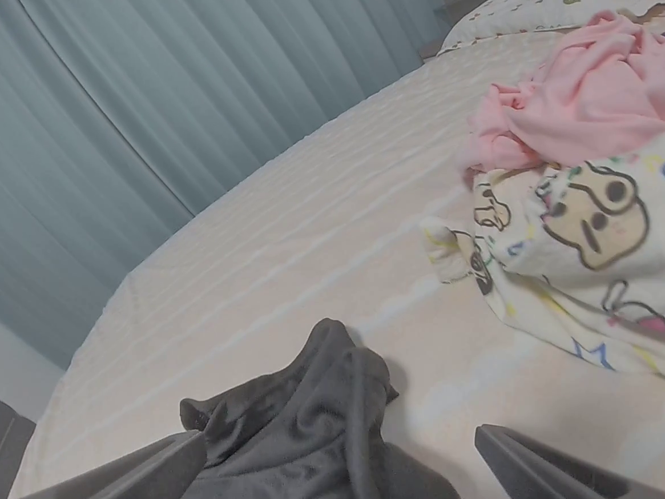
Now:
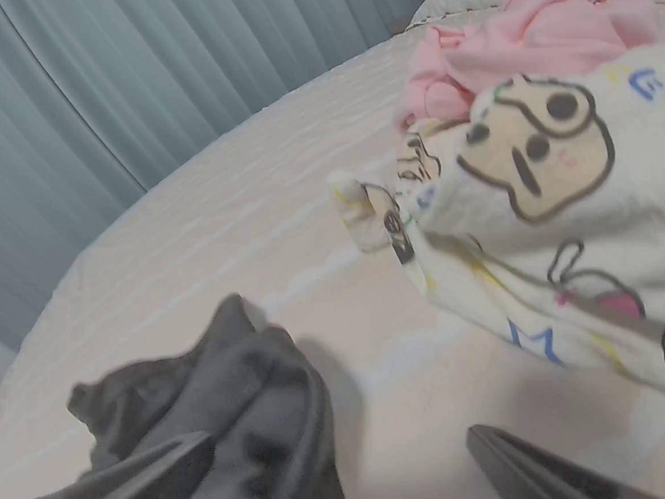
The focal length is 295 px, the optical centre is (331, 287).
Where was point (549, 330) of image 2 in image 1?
[603, 345]
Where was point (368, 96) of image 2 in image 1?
[417, 129]
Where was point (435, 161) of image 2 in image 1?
[505, 208]
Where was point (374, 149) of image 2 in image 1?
[436, 187]
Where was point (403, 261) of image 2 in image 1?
[485, 292]
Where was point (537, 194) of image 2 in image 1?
[598, 251]
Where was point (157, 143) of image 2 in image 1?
[201, 168]
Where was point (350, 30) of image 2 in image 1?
[381, 56]
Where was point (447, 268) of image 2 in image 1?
[522, 298]
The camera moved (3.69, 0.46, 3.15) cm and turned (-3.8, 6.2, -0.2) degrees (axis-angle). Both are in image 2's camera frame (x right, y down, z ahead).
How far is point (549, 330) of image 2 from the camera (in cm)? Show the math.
In image 1: (603, 345)
Lens distortion: too large to triangulate
Depth ≈ 8.8 cm
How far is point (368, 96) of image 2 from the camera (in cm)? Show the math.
In image 1: (417, 129)
Lens distortion: too large to triangulate
Depth ≈ 38.4 cm
